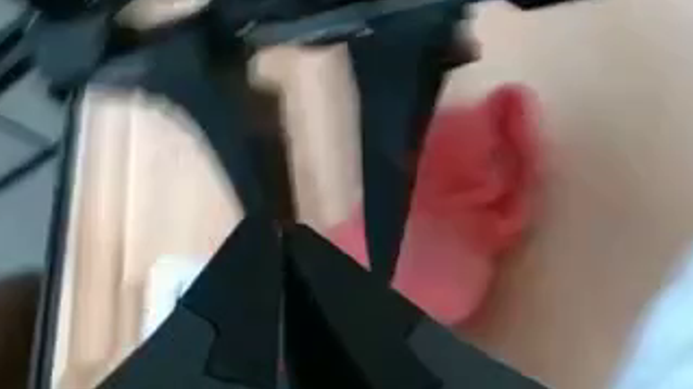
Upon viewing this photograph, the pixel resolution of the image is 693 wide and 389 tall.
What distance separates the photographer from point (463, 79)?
33.4cm

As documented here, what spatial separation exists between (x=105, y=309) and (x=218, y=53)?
227 millimetres

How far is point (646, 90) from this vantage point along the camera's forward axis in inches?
11.21

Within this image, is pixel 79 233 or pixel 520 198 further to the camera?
pixel 79 233

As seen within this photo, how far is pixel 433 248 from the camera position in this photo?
0.962ft

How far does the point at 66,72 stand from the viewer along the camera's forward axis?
22.0 centimetres

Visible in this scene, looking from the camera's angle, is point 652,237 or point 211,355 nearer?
point 211,355

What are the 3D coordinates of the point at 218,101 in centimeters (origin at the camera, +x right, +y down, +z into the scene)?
(-3.9, -2.8, 20.8)

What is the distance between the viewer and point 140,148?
0.44m

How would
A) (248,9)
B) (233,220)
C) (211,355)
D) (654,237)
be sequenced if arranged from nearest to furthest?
(211,355)
(248,9)
(654,237)
(233,220)

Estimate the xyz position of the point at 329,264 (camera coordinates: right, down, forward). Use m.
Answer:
(-0.003, 0.008, 0.090)

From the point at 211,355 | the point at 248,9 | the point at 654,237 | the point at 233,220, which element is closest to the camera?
the point at 211,355

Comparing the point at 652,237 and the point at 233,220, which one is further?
the point at 233,220

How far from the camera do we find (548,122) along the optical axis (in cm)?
29.9

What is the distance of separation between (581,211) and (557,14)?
0.324ft

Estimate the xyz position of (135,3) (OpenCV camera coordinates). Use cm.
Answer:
(-6.7, -6.1, 21.2)

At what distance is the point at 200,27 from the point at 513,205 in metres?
0.14

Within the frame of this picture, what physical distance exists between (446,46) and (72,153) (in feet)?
1.17

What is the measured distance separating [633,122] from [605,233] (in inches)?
1.79

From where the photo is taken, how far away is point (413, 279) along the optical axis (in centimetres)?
29.1

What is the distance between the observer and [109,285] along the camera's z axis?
39.0 cm

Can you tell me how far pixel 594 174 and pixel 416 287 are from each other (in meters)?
0.08

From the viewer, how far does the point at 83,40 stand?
213 millimetres
